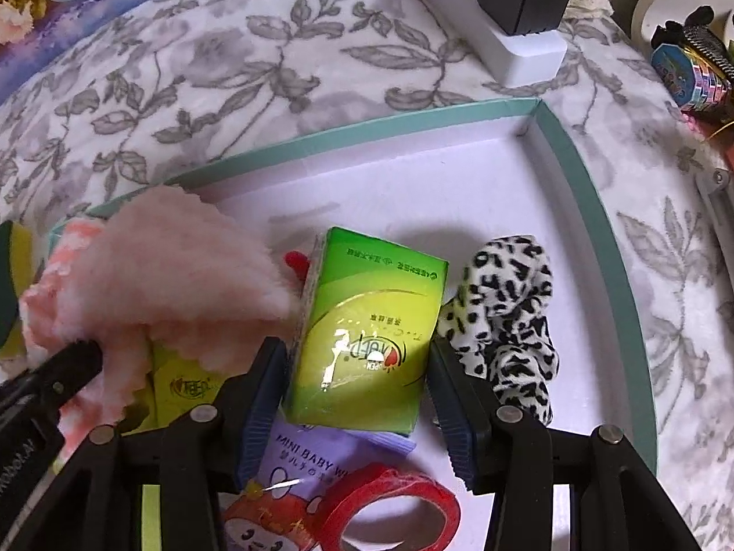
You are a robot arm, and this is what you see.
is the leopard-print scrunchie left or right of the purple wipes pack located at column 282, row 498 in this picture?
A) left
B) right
B
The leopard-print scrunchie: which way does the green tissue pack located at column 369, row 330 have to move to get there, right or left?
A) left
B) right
B
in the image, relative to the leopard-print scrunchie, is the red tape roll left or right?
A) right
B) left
B
